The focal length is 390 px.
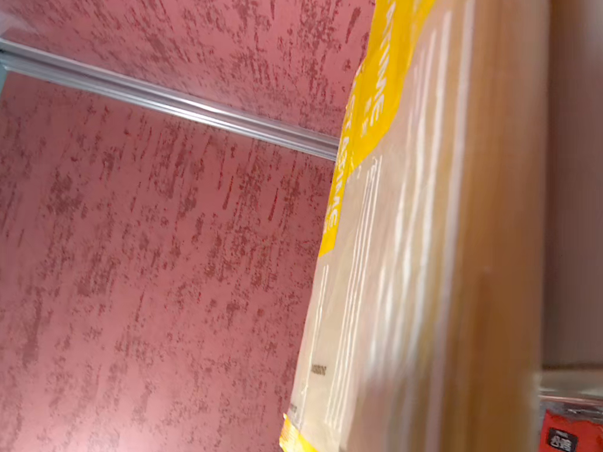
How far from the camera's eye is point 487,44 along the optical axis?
72mm

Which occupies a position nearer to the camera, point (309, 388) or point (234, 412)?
point (309, 388)

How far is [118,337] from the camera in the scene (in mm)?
754

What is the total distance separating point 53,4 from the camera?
1.960 ft

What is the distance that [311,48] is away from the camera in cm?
51.5

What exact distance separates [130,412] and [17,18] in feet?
1.985

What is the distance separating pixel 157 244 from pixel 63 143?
9.07 inches

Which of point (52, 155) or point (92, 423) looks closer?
point (92, 423)

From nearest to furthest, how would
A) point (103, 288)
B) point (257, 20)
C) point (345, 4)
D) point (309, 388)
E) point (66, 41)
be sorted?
point (309, 388) < point (345, 4) < point (257, 20) < point (66, 41) < point (103, 288)

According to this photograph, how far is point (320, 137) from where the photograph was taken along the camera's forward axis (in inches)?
31.33

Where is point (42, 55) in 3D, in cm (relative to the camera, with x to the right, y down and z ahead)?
(-43.0, -26.9, 77.4)

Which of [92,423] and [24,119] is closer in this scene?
[92,423]

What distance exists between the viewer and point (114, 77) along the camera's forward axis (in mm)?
781

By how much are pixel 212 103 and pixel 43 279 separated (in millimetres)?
412

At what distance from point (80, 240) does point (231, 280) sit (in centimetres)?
26.5

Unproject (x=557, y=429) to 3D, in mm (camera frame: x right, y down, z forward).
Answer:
(312, 233, 425)

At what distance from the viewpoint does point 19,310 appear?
2.469 feet

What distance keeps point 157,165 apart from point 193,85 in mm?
159

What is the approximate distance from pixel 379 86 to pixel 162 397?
2.367 ft

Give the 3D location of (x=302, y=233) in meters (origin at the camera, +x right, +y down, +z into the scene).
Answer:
(0.007, 0.016, 0.797)

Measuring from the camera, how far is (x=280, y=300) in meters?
0.778

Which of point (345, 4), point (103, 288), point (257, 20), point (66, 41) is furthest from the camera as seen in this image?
point (103, 288)

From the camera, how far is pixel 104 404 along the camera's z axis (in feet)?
2.421
